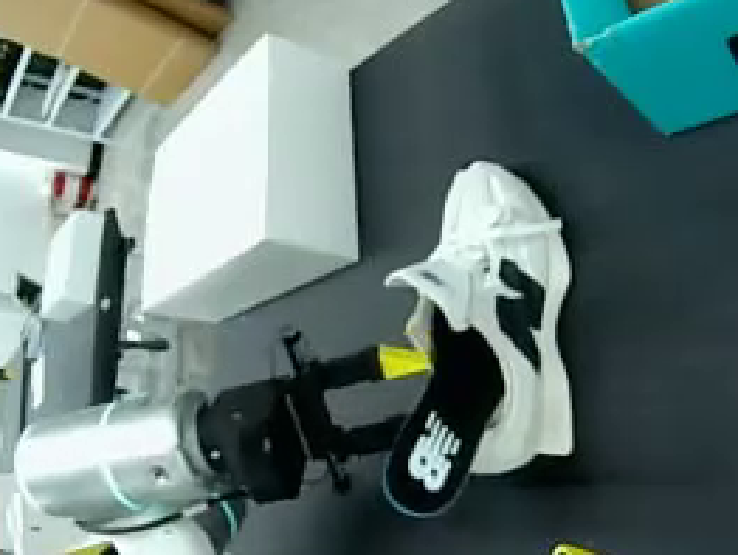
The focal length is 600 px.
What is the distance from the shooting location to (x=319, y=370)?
46.6cm

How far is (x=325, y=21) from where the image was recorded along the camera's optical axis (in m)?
2.507

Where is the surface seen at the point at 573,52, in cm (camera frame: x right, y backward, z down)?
(20.7, -55.4, -23.3)

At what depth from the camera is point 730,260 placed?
0.404 m

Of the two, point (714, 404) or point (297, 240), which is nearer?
point (714, 404)

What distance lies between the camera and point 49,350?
2088 mm

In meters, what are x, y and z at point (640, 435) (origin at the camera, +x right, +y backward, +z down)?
(0.221, -0.433, 0.121)

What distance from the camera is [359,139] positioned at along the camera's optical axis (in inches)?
31.24

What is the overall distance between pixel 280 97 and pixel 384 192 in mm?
179

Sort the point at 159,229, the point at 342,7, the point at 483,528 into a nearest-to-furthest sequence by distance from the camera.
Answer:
the point at 483,528 < the point at 159,229 < the point at 342,7

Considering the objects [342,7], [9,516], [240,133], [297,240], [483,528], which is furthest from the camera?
[9,516]

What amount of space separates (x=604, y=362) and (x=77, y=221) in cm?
178.5

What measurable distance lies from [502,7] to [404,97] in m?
0.175

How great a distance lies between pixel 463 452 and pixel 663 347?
0.606 ft

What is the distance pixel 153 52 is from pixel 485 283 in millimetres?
3570

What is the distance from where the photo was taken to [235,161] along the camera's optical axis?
0.744m

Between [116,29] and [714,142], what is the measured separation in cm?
358.8

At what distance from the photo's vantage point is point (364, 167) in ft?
2.537

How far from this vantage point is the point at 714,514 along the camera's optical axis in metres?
0.370

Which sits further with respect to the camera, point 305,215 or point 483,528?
point 305,215

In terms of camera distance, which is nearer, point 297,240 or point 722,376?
point 722,376

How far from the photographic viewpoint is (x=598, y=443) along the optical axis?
461 mm

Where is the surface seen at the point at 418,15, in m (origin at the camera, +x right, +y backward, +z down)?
(0.185, -2.030, -0.961)
